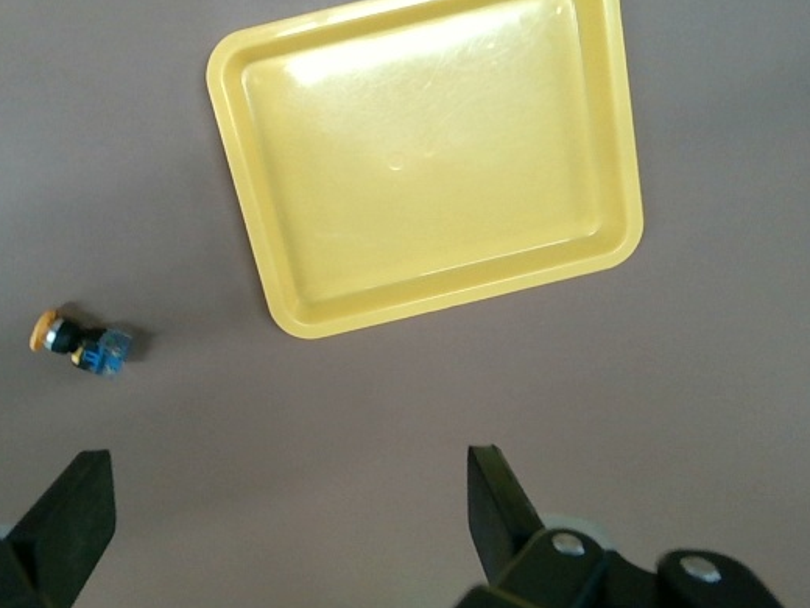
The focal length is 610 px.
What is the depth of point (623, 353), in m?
0.574
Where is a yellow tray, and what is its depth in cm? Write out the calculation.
Position in the image: (273, 284)
Edge pixels: (237, 194), (629, 101)
Size in pixels = √((629 − 237)² + (194 − 101)²) = 403 px
Actual size ≈ 33.3 cm
Distance from the camera = focal length × actual size / size in pixels = 610 × 33.3 / 403 = 50.4 cm
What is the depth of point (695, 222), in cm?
54.5
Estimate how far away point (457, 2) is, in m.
0.480
